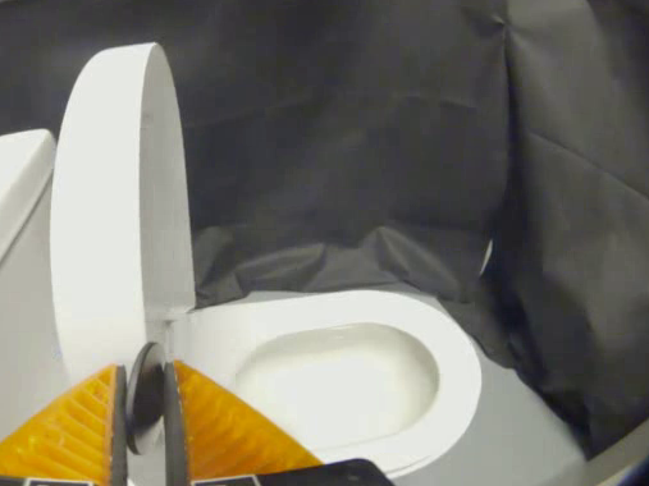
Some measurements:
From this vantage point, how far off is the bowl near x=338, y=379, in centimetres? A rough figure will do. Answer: 57 cm
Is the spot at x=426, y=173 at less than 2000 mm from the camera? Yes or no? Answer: Yes
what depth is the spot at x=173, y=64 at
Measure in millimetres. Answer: 733 mm
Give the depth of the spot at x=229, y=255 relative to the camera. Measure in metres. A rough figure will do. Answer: 1.19 m
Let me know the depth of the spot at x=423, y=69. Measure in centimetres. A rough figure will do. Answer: 92 cm
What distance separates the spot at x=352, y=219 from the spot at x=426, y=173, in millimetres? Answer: 270 mm
